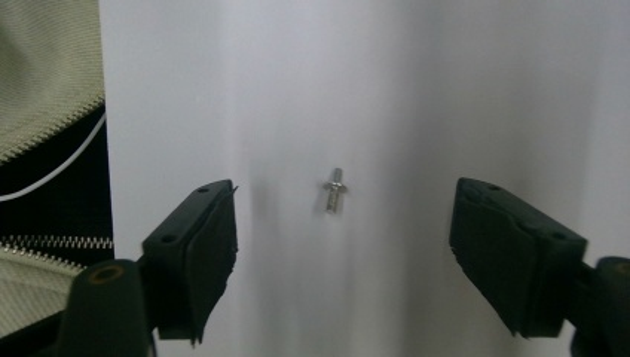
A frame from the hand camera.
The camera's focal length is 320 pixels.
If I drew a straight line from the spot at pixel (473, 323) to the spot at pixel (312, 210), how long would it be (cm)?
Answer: 7.9 cm
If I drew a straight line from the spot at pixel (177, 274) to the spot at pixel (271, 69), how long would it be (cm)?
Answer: 7.9 cm
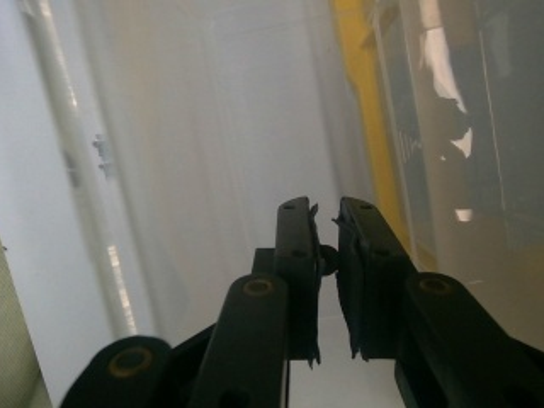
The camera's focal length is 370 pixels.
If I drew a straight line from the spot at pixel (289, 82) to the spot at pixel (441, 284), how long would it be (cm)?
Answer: 19.2 cm
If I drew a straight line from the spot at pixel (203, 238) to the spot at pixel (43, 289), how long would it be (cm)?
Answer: 12.2 cm
